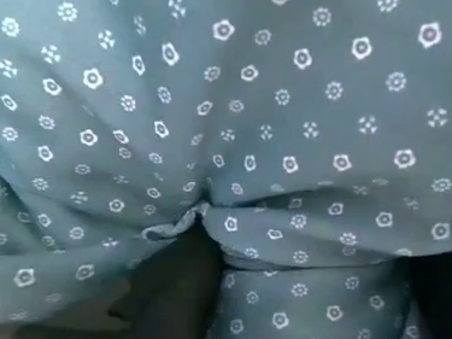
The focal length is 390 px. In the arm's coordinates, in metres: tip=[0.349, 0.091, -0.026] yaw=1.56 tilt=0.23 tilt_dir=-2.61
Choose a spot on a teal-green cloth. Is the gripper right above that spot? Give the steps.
Teal-green cloth: at (382, 103)
Where the gripper would land: (319, 233)
Gap right in the picture ≈ 0.011 m
Gap up in the picture ≈ 0.035 m
Picture right, in the arm's axes = (cos(yaw), sin(yaw)) = (cos(1.56), sin(1.56)) = (0.011, 1.000)
Picture up, in the arm's axes = (-sin(yaw), cos(yaw)) = (-1.000, 0.011)
Move = gap right * picture right + gap up * picture up = 0.011 * (0.011, 1.000) + 0.035 * (-1.000, 0.011) = (-0.035, 0.011) m
Target = tip + move = (0.349, 0.091) + (-0.035, 0.011) = (0.314, 0.102) m
Distance to move = sqrt((-0.035)^2 + 0.011^2) = 0.037 m
Lined up (within 0.02 m)? 0.037 >= 0.02, so no
